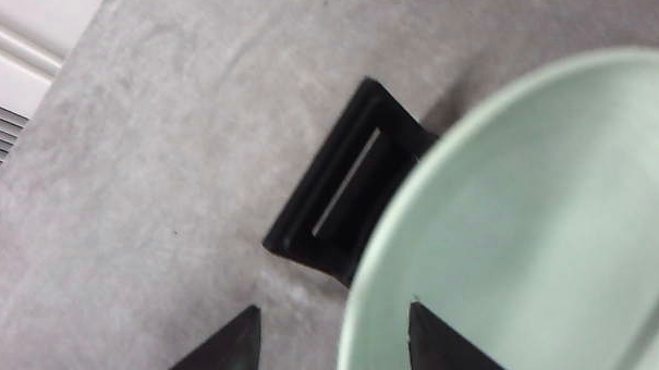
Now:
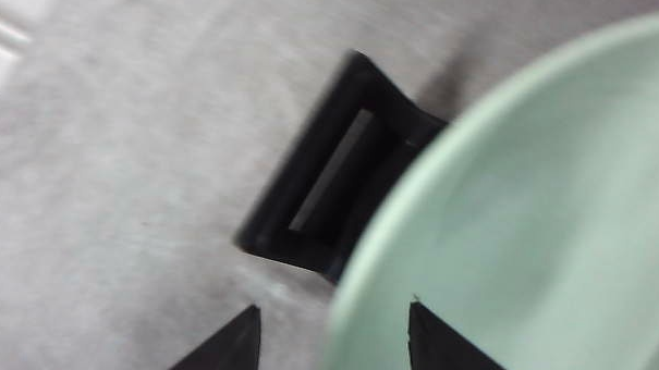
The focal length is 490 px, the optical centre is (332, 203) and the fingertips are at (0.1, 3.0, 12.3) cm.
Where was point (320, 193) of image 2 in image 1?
[339, 203]
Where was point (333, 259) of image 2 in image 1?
[349, 265]
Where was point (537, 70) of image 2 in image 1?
[511, 90]
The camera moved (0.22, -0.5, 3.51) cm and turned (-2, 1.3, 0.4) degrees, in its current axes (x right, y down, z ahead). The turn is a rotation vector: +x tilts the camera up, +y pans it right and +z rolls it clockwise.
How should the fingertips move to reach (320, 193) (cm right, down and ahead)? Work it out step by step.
Match in image 1: (339, 203)
Lens distortion: small
Without the rotation = (339, 203) rotated by (2, -1.3, -0.4) degrees = (328, 186)
Shift in x = 328 − 320 = 8 px, too small to triangulate
Depth by eye ≈ 26.1 cm
Right of the camera = (x − centre x) × depth ÷ focal length = (320 − 332) × 26.1 ÷ 490 = -0.6 cm
Down from the camera = (y − centre y) × depth ÷ focal length = (193 − 203) × 26.1 ÷ 490 = -0.5 cm
Offset = (right, down, depth) − fingertips = (-0.6, -0.5, 26.1) − (0.1, 3.0, 12.3) = (-0.7, -3.5, 13.8) cm
Would closing now pinch that exact spot? no
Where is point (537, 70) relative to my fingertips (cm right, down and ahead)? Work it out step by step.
Match in image 1: (511, 90)
Lens distortion: small
Without the rotation = (511, 90) rotated by (2, -1.3, -0.4) degrees = (499, 72)
Shift in x = 499 − 537 = -38 px
Pixels from centre = 499 − 332 = 167 px
Depth = (focal length × move right − pixels from centre × move ahead) ÷ shift = (490 × 0.22 − 167 × 3.51) ÷ (-38) = (107.8 − 586.17) ÷ (-38) = -478.37 ÷ (-38) = 12.6 cm
Right of the camera = (x − centre x) × depth ÷ focal length = (537 − 332) × 12.6 ÷ 490 = 5.3 cm
Down from the camera = (y − centre y) × depth ÷ focal length = (70 − 203) × 12.6 ÷ 490 = -3.4 cm
Offset = (right, down, depth) − fingertips = (5.3, -3.4, 12.6) − (0.1, 3.0, 12.3) = (5.2, -6.4, 0.3) cm
Would closing now pinch that exact spot? no
